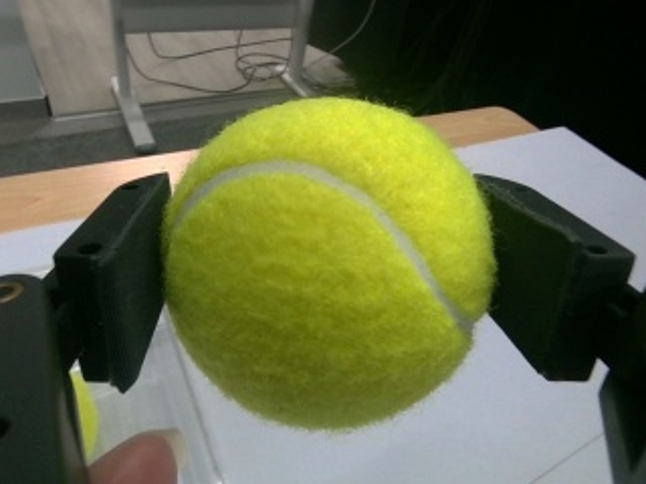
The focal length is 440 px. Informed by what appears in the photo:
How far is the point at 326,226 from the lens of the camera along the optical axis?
76 mm

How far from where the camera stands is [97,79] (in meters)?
1.783

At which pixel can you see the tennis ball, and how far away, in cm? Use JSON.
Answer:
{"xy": [321, 257], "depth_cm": 7.6}

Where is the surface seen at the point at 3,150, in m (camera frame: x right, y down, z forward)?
(-1.052, -0.302, 1.356)

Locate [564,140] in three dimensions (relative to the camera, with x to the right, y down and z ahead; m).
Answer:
(0.322, -0.137, 0.611)

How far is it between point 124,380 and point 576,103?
4.869 ft

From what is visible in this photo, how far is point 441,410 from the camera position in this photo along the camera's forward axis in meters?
0.283

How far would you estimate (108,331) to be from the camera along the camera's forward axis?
7.6 cm

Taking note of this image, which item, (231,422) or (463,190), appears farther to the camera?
(231,422)

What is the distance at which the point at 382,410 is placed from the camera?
88 millimetres

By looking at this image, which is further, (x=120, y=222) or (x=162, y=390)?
(x=162, y=390)

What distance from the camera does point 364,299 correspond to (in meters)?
0.077

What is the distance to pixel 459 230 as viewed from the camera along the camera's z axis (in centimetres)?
8.5

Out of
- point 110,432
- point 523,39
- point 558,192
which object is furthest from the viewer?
point 523,39

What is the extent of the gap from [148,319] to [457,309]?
0.062 metres

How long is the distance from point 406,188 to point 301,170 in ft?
0.063

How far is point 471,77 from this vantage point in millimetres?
1538

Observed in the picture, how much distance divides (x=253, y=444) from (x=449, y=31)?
167.6cm
